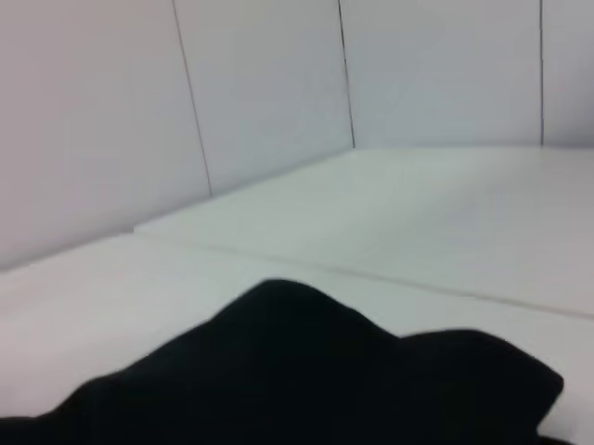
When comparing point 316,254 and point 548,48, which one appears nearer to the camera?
point 316,254

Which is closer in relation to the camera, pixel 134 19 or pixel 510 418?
pixel 510 418

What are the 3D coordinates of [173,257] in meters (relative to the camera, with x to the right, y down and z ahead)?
(-0.158, 0.041, 0.689)

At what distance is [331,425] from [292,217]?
1.649 feet

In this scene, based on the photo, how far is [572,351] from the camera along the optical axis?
14.43 inches

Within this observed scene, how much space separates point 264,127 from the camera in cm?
105.3

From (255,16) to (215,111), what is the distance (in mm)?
190

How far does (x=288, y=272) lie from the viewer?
58.1cm

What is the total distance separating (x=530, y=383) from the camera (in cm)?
29.9

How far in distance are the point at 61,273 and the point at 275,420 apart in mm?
474

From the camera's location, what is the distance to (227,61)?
97.2 cm

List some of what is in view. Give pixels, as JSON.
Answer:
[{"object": "shirt", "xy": [306, 380]}]

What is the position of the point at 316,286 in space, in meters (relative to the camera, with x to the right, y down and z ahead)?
(0.013, 0.059, 0.535)

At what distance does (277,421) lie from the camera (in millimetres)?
315

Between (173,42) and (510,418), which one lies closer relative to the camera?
(510,418)

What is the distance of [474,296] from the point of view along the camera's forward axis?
468mm

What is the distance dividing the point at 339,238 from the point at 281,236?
0.080 m

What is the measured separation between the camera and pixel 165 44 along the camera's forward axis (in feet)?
2.897
